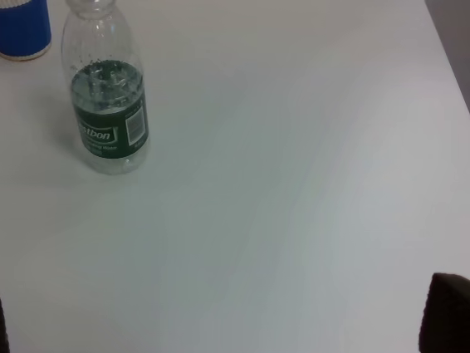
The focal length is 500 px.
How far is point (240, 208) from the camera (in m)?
0.430
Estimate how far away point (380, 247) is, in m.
0.410
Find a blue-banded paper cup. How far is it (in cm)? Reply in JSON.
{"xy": [17, 24], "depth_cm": 49.6}
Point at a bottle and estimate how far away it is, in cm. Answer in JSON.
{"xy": [103, 71], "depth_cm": 36.2}
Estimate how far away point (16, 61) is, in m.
0.538
